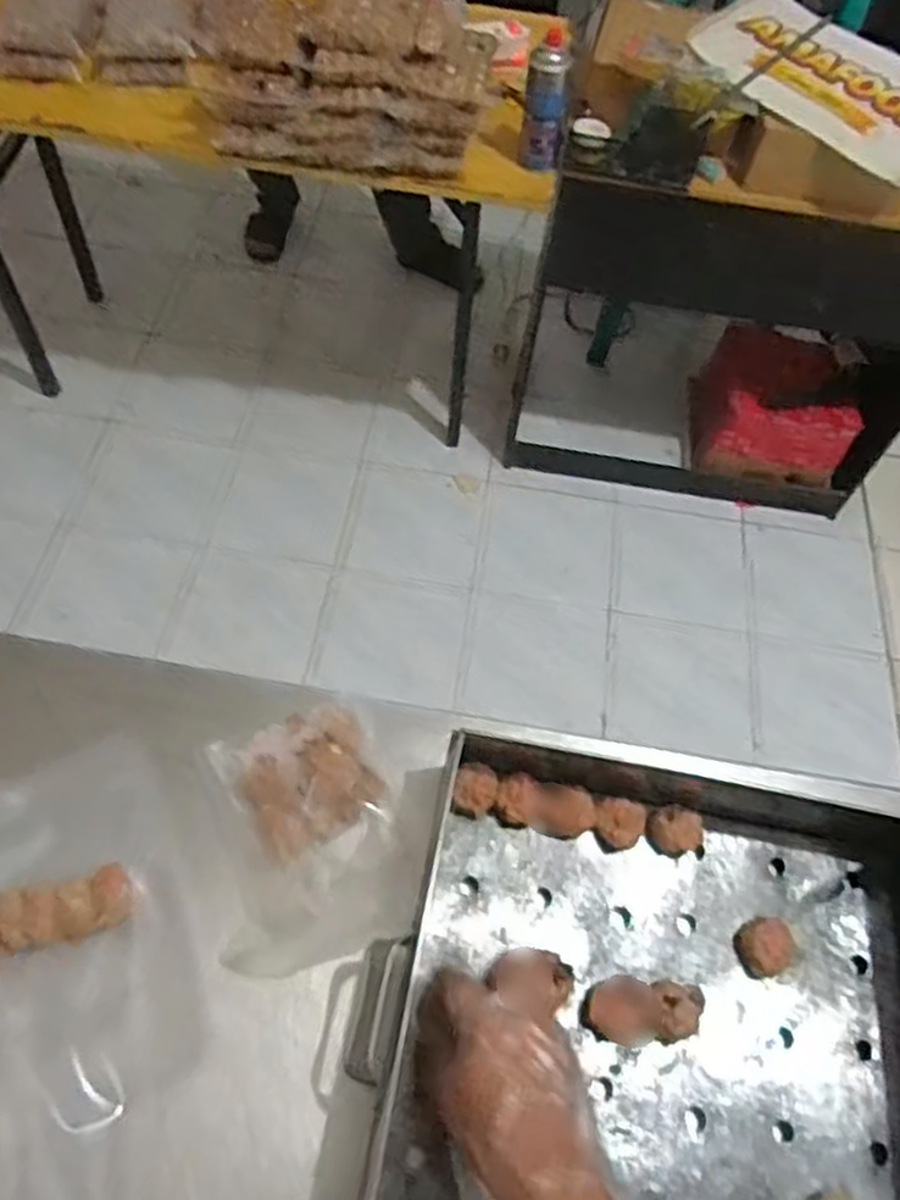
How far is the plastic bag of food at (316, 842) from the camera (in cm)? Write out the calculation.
Endpoints: (303, 712), (303, 970)
Real size: about 21.3 cm
Size in the image = 970 - 712 = 258 px
Focal length: about 840 px
Distance from the camera = focal length * real size / size in the image = 840 * 21.3 / 258 = 69.3 cm
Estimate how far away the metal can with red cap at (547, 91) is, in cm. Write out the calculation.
Endpoints: (551, 28), (538, 171)
Real size: about 22.1 cm
Size in the image = sqrt((551 - 538)^2 + (171 - 28)^2) = 144 px
Distance from the camera = focal length * real size / size in the image = 840 * 22.1 / 144 = 128.9 cm
